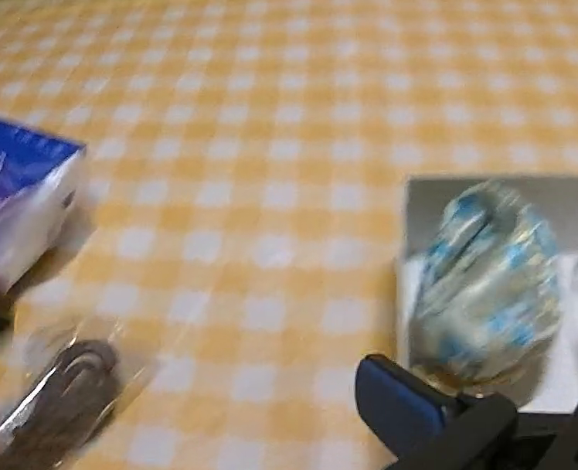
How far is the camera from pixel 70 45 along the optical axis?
1.559 feet

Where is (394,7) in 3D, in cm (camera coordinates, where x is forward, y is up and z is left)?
(46.8, 19.4, -9.8)

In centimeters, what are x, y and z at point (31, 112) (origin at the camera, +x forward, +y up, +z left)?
(40.8, 9.6, 19.8)

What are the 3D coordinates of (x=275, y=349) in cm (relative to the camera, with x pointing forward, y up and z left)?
(27.0, -5.4, 0.5)

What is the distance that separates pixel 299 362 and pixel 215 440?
0.054 metres

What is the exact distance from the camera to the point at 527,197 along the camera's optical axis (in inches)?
10.70

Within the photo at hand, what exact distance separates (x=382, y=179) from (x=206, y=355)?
0.484 ft

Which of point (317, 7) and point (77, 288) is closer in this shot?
point (77, 288)

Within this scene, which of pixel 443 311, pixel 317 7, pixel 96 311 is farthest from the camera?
pixel 317 7

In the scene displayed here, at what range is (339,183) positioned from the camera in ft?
1.111

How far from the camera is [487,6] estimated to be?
464 millimetres

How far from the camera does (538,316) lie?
213 millimetres

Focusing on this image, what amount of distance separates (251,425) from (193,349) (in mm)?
50

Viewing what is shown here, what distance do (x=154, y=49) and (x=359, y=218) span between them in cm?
24.9

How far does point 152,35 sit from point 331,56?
6.37 inches

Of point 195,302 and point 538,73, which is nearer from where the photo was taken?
point 195,302

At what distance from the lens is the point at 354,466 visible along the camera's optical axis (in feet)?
0.741

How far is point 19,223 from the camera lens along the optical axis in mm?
280

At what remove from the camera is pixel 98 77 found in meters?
0.433

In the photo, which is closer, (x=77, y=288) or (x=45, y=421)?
(x=45, y=421)

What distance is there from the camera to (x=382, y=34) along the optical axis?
0.442m

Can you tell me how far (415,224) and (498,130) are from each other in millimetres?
124

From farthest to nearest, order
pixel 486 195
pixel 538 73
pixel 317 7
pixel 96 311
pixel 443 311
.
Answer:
pixel 317 7, pixel 538 73, pixel 96 311, pixel 486 195, pixel 443 311
